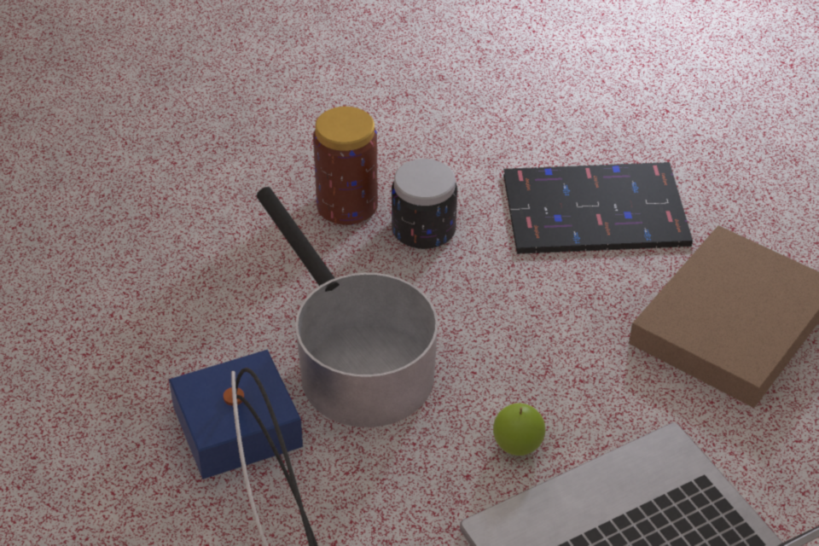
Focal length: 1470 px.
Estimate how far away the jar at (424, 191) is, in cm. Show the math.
Physical span ≈ 11.9 cm
Edges: (424, 159), (424, 248)
Span in the image = 248 - 159 = 89 px
Depth = focal length · physical span / span in the image = 1470 · 11.9 / 89 = 196.6 cm
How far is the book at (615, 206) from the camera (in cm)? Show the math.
Physical span ≈ 24.0 cm
Edges: (509, 211), (682, 204)
Span in the image = √((682 - 509)² + (211 - 204)²) = 173 px
Depth = focal length · physical span / span in the image = 1470 · 24.0 / 173 = 203.9 cm
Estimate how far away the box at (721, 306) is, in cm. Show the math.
Physical span ≈ 18.2 cm
Edges: (670, 280), (799, 346)
Span in the image = √((799 - 670)² + (346 - 280)²) = 145 px
Depth = focal length · physical span / span in the image = 1470 · 18.2 / 145 = 184.5 cm
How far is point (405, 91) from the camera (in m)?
2.223
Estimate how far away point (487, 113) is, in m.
2.186
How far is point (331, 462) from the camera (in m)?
1.722
